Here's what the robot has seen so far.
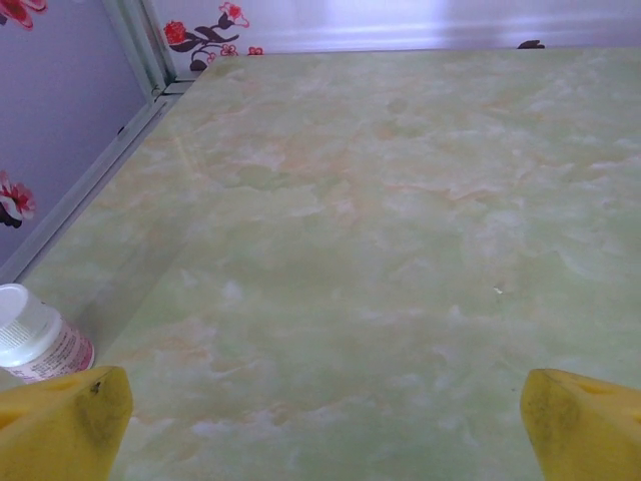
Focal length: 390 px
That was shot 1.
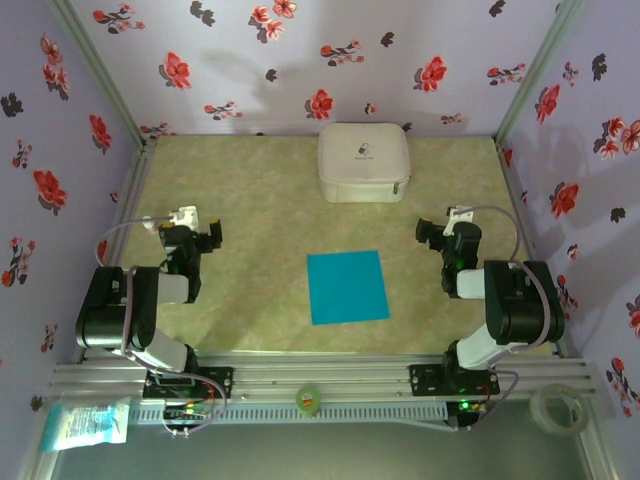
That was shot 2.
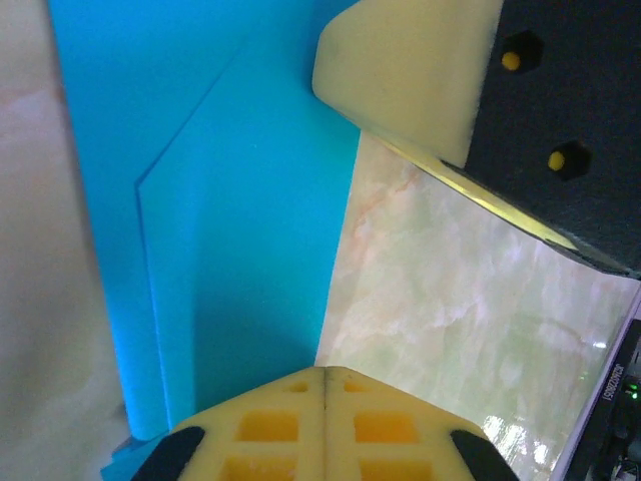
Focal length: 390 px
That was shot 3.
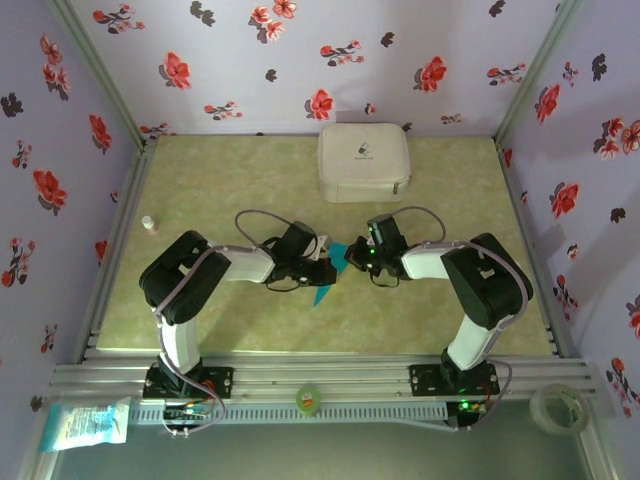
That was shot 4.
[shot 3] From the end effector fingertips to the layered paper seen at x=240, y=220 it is 4.3 cm.
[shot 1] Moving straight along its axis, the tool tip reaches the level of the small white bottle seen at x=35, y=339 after 5.1 cm.
